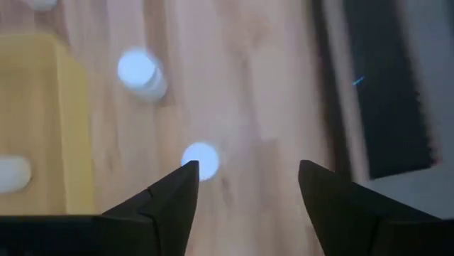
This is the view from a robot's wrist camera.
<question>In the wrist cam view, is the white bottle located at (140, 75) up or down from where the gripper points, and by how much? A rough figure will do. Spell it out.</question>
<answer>up twenty-seven millimetres</answer>
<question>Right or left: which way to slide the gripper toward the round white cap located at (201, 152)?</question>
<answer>left</answer>
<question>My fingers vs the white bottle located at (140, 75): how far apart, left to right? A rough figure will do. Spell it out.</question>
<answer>left ninety-six millimetres</answer>
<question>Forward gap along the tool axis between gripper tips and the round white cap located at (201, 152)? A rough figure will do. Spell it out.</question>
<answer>one hundred seven millimetres</answer>
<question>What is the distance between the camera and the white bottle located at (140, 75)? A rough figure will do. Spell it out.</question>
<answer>two hundred twenty-five millimetres</answer>
